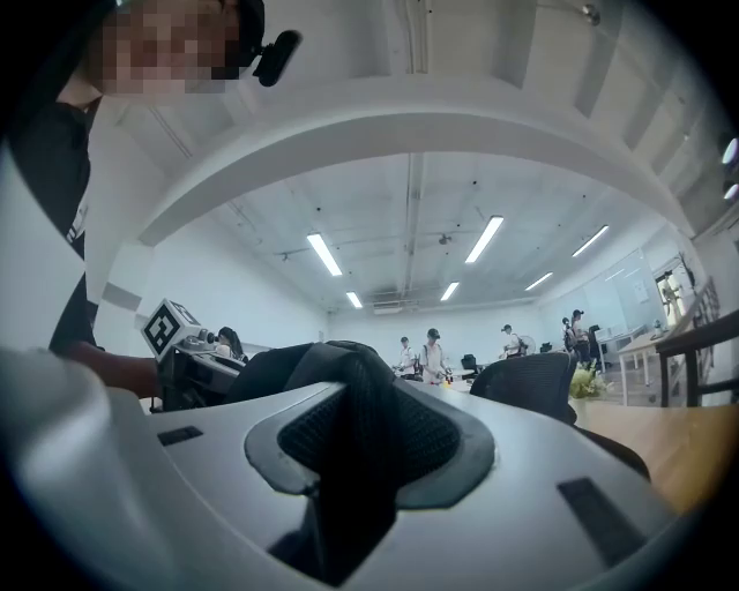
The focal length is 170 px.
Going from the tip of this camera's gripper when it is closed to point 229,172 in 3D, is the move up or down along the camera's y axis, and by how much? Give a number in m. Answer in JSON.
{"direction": "up", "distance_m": 0.758}

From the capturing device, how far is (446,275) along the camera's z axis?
17.161 ft

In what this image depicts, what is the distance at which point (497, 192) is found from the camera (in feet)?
8.164

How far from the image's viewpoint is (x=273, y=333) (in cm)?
353.6

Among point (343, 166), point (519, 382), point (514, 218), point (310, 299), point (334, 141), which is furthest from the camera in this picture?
point (310, 299)

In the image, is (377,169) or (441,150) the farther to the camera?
(377,169)

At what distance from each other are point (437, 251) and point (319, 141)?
154.93 inches

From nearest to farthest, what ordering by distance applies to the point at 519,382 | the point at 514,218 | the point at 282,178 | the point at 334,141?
the point at 519,382 → the point at 334,141 → the point at 282,178 → the point at 514,218

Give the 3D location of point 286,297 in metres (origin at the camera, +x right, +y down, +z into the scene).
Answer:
(-2.114, 0.101, 4.141)

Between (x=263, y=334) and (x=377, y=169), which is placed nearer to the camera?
(x=377, y=169)

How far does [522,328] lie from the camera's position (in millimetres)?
4889

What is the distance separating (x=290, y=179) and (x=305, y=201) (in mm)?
433

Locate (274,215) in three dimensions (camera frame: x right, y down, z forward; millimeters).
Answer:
(-1606, -1299, 2542)

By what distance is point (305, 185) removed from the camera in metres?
2.163

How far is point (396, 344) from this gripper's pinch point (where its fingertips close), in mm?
5711

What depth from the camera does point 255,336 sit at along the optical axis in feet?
9.927

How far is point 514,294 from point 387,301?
4589mm

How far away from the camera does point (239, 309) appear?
2.704 meters

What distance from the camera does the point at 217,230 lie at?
224.6cm

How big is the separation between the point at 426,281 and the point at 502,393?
5437 mm

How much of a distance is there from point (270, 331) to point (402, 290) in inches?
156.77

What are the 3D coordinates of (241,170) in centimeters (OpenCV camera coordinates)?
(-73.5, -70.2, 73.3)

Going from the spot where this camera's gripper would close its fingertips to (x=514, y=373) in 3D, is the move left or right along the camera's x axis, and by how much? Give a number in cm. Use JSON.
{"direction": "right", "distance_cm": 33.6}

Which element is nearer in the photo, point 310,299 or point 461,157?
point 461,157

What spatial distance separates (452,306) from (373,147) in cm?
557.0

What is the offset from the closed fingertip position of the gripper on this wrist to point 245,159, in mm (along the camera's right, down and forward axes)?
(-675, -779, 577)

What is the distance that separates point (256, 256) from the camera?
10.396 feet
